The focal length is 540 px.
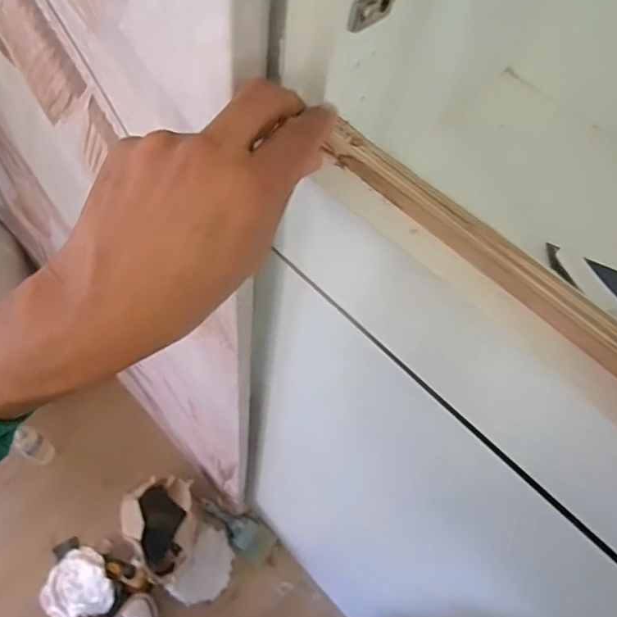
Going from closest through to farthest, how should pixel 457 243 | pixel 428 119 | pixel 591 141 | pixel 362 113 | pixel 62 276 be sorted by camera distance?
pixel 62 276 < pixel 457 243 < pixel 362 113 < pixel 428 119 < pixel 591 141

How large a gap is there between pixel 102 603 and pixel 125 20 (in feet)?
4.359

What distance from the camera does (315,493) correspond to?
1410mm

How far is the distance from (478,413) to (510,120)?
0.909 feet

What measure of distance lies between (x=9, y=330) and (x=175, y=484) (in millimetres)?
1156

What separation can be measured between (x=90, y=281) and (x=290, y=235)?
7.18 inches

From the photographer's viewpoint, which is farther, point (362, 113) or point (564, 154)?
point (564, 154)

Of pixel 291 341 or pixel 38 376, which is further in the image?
pixel 291 341

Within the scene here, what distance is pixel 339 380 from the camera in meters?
1.384

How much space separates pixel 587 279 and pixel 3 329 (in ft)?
1.201

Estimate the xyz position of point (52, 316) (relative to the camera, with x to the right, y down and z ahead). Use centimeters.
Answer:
(-11.1, 0.3, 22.7)

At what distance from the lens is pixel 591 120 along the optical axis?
49.4 centimetres

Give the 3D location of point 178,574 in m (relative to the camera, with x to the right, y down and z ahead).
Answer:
(-0.304, 0.614, 1.272)

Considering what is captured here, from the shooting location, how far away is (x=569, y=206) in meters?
0.446

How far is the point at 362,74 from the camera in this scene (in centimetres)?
31.1

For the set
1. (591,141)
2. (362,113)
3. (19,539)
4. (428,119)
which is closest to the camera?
(362,113)

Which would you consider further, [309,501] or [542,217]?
[309,501]

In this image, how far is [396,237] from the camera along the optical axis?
0.308m

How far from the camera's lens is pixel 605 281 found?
388 mm

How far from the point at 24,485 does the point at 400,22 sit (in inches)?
58.43

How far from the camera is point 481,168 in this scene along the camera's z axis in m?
0.460

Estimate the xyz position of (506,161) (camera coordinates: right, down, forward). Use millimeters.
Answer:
(170, -128, 466)

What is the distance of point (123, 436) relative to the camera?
1450mm
